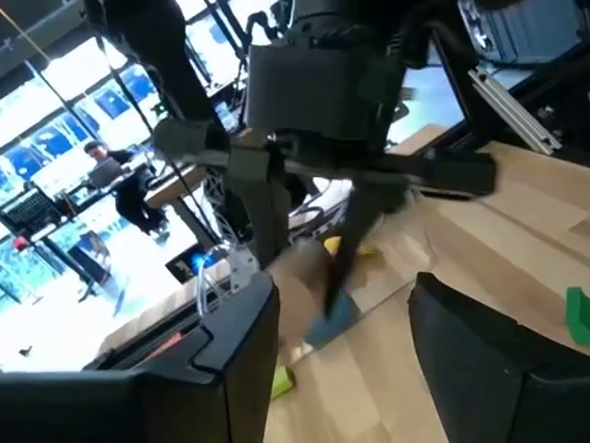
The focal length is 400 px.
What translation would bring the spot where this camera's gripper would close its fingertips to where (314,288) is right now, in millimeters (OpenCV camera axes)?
(-3, 14, 93)

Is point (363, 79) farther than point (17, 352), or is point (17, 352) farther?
point (17, 352)

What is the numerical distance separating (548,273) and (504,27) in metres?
3.057

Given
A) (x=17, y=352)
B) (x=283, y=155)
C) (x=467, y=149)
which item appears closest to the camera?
(x=283, y=155)

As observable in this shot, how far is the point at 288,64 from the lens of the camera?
0.165m

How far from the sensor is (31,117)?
355.2 cm

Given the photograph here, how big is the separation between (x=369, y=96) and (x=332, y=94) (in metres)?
0.015

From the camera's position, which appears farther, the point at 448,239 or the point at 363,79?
the point at 448,239

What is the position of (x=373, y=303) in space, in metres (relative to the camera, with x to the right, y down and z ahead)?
(0.087, 0.091, 0.438)

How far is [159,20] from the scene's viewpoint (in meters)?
0.411

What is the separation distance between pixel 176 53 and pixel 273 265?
0.326 meters

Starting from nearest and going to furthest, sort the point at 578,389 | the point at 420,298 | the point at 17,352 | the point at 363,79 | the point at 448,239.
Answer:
1. the point at 578,389
2. the point at 420,298
3. the point at 363,79
4. the point at 448,239
5. the point at 17,352

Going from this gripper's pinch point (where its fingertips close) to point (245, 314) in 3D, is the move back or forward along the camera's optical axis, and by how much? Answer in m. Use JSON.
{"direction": "back", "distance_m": 0.030}

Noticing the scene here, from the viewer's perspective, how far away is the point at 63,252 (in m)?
3.910

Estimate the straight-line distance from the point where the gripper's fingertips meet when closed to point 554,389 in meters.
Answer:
0.062

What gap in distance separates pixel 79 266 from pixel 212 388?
14.677 ft

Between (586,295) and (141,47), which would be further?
(141,47)

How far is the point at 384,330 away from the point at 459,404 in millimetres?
334

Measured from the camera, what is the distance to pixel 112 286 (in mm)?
3976

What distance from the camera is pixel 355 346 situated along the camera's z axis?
40.3 centimetres

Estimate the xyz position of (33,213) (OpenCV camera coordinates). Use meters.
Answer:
(-2.437, -0.074, 3.756)

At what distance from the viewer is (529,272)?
0.352 m

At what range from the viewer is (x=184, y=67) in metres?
0.451

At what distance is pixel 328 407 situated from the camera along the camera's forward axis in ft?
1.180

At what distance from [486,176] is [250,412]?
0.158m

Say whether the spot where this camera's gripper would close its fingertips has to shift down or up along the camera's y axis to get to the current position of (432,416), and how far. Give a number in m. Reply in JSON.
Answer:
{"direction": "down", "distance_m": 0.129}

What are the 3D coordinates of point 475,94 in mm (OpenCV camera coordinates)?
(247, -175, 538)
